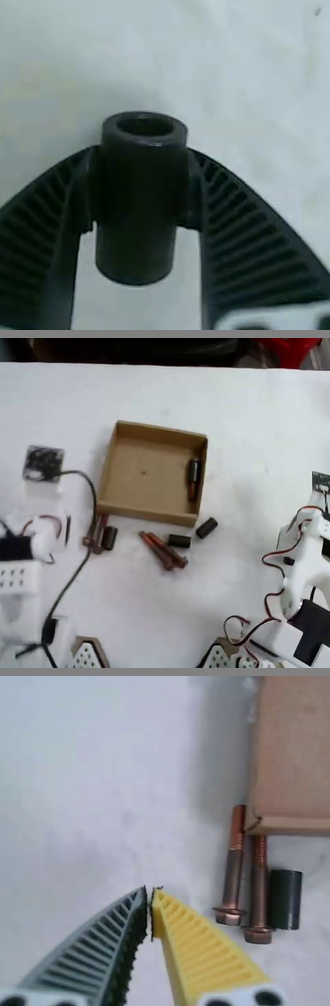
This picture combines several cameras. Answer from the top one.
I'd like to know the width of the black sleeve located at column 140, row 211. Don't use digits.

One inch

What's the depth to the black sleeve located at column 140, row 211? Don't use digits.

Five inches

